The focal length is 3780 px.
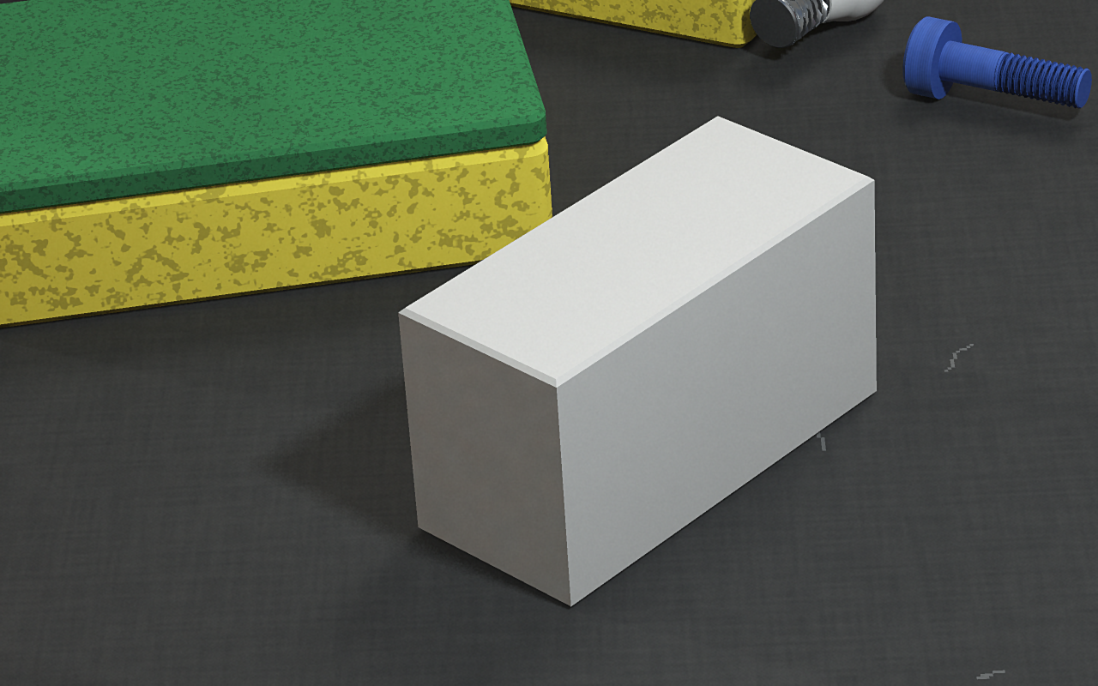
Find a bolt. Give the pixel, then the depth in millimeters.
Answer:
[985, 68], 723 millimeters

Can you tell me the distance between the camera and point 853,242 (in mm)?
629

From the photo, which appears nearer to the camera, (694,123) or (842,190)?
(842,190)

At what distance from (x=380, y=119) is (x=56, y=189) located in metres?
0.06

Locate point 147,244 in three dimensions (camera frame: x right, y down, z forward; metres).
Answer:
(-0.072, -0.018, 0.677)

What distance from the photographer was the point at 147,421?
656mm

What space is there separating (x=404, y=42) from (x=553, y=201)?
41 mm

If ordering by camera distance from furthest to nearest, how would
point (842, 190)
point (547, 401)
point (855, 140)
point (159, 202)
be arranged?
point (855, 140) > point (159, 202) > point (842, 190) > point (547, 401)

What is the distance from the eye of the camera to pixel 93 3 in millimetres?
722

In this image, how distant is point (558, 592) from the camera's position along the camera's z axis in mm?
605

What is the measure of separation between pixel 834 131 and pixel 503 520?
0.496 ft

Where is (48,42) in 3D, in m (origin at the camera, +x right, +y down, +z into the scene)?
(-0.094, -0.056, 0.710)

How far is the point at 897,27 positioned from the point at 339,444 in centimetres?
17.4

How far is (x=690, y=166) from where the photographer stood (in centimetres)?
63.2

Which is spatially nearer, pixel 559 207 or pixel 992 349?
pixel 992 349

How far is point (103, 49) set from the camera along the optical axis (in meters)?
0.71

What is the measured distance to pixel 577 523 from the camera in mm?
598

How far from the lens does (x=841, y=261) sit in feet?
2.06
